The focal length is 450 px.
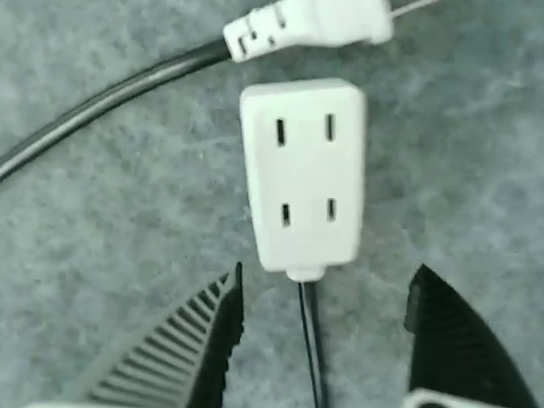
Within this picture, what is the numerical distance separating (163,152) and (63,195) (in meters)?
0.04

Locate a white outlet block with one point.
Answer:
[303,173]

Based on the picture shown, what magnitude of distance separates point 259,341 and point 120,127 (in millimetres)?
90

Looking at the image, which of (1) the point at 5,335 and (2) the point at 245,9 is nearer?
(2) the point at 245,9

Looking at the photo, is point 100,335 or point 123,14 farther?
point 100,335

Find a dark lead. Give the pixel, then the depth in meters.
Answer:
[82,119], 0.124 meters

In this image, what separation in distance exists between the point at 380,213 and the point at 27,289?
12.0cm

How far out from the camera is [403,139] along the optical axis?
13.4 cm

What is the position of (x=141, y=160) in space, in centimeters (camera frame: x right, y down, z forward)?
(-3.9, -1.3, 13.2)

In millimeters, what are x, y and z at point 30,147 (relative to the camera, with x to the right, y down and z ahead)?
(-68, -16, 127)

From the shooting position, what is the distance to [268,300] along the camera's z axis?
0.16 meters

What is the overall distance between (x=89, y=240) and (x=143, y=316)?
32mm

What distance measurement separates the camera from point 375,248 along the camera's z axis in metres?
0.15

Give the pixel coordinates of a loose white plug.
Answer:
[324,9]

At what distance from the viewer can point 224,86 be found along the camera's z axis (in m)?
0.12

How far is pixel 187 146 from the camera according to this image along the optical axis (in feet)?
0.43

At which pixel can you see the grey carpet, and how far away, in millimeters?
[71, 228], 142 millimeters

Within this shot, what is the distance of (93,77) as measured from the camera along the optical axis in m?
0.12

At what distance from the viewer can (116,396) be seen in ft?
0.27

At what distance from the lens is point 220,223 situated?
0.463 ft
